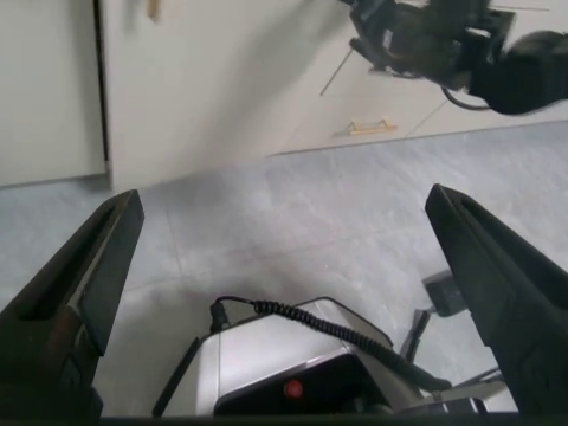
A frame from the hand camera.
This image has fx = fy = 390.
[request] how much behind point <26, 150> is the grey floor at <271, 213>
Give it in metres.
[reply] 0.381 meters more distance.
[request] Is point <471, 136> located more distant from the camera compared to point <13, 249>? Return a boolean.
[reply] True
[request] Does point <206, 130> lie beyond 1.4 meters of the camera? Return a boolean.
[reply] False
